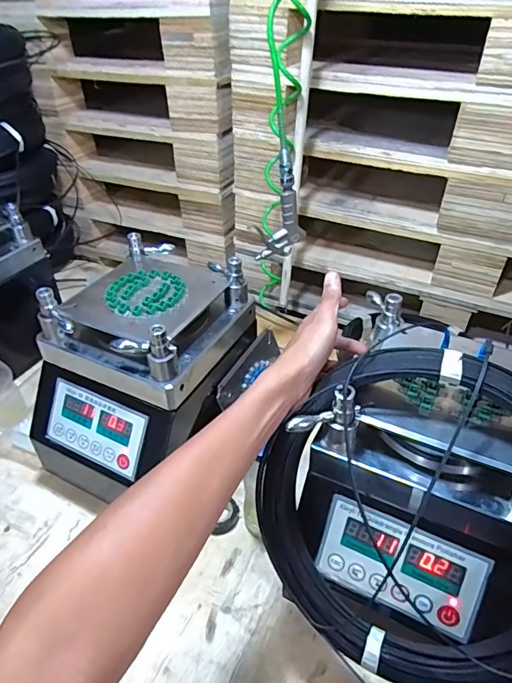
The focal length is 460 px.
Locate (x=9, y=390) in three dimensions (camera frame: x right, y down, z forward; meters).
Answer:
(-0.421, 0.083, 0.790)

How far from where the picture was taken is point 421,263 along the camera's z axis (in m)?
0.997

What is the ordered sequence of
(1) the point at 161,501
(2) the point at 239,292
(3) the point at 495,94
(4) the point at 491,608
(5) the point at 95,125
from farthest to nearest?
(5) the point at 95,125
(3) the point at 495,94
(2) the point at 239,292
(4) the point at 491,608
(1) the point at 161,501

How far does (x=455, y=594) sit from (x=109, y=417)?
0.433 meters

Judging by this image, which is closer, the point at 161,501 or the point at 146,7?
the point at 161,501

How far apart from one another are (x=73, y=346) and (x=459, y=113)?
2.339 feet

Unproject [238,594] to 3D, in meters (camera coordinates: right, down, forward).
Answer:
(-0.022, 0.317, 0.580)

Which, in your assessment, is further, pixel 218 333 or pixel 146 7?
pixel 146 7

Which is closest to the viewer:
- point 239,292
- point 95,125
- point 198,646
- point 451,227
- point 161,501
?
point 161,501

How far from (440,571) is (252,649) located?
0.800 ft

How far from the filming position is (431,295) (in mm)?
964

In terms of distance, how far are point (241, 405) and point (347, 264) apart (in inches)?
27.94

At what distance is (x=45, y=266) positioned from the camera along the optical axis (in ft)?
2.937

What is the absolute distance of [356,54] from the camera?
1326mm

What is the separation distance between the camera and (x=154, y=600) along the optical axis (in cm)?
29.9

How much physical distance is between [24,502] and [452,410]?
60.7 centimetres

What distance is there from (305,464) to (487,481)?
0.570ft

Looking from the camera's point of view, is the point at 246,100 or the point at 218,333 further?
the point at 246,100

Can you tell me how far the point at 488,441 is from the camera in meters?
0.416

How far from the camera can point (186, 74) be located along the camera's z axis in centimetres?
96.5

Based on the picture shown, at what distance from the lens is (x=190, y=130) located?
1031 mm

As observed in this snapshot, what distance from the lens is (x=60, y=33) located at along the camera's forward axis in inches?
43.63

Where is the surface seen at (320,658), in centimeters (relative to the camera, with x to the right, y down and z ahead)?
(7.3, 35.8, 52.3)
